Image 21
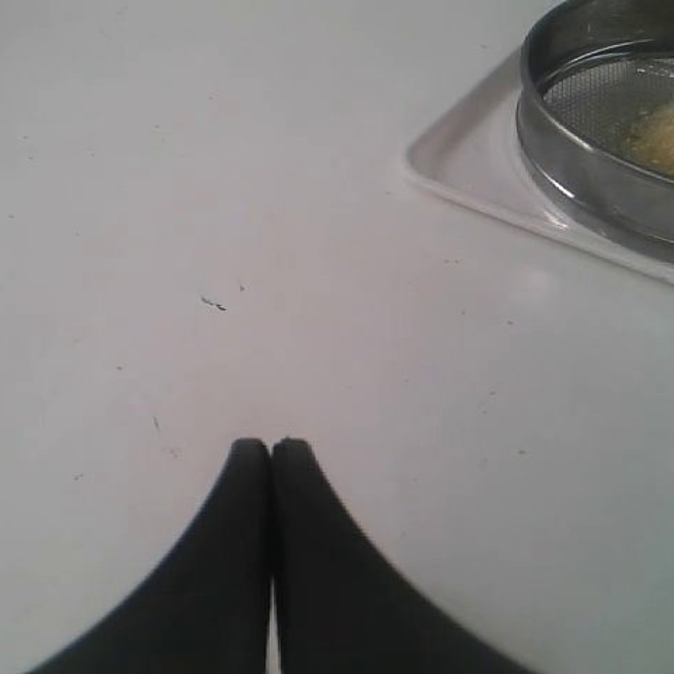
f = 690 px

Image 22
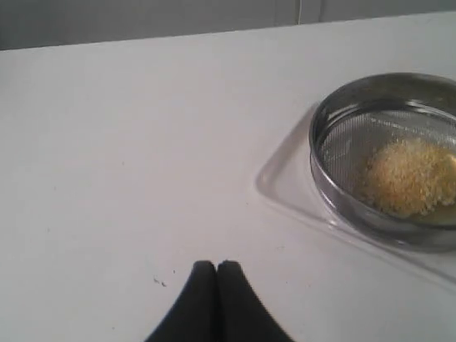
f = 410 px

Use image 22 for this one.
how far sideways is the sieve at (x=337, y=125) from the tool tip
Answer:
Right 146 mm.
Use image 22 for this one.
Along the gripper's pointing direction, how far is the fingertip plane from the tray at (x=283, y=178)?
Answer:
320 mm.
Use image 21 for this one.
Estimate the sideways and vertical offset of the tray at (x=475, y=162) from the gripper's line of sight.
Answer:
Right 118 mm and up 11 mm.
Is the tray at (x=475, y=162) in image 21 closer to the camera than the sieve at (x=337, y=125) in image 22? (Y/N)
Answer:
Y.
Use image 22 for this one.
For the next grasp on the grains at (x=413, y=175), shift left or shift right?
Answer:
Right.
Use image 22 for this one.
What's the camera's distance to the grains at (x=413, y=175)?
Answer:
405 mm.
